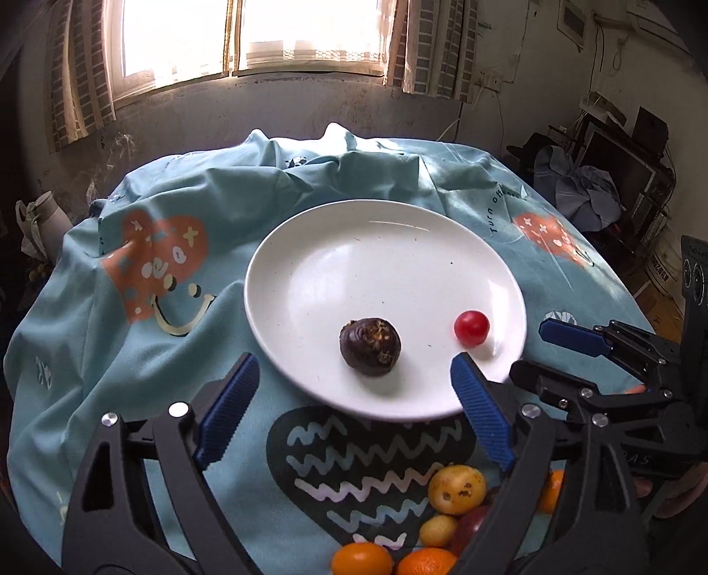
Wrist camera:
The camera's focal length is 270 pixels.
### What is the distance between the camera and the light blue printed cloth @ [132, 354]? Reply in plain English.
The light blue printed cloth @ [132, 354] is at a depth of 157 mm.

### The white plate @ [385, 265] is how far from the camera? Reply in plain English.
The camera is separated from the white plate @ [385, 265] by 282 mm.

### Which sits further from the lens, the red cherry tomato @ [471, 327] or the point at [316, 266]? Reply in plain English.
Between the point at [316, 266] and the red cherry tomato @ [471, 327], the greater distance from the camera belongs to the point at [316, 266].

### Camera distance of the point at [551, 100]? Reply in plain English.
The distance between the lens and the point at [551, 100] is 865 mm.

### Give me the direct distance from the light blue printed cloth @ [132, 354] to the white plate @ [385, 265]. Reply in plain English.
Taking depth into account, the light blue printed cloth @ [132, 354] and the white plate @ [385, 265] are 255 mm apart.

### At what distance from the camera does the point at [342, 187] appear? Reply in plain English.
The z-distance from the camera to the point at [342, 187] is 345 mm.

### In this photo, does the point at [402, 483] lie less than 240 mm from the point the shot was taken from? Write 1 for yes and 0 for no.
1

